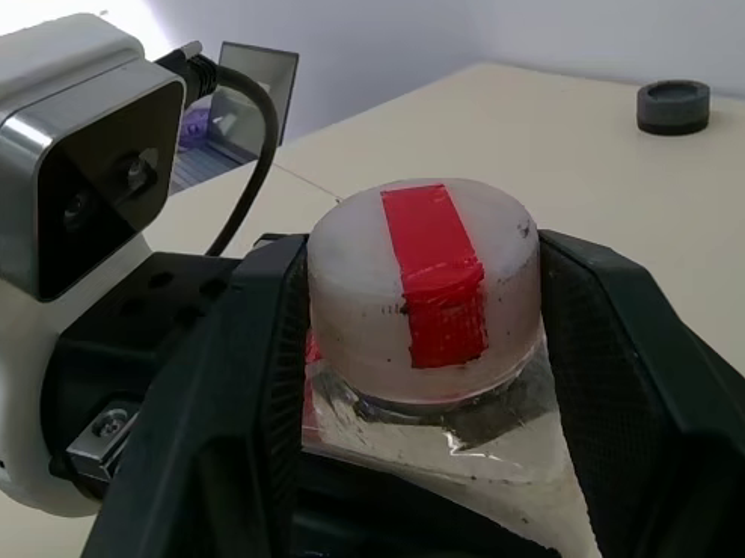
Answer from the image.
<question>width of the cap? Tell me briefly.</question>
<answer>Close to 1.4 in.</answer>
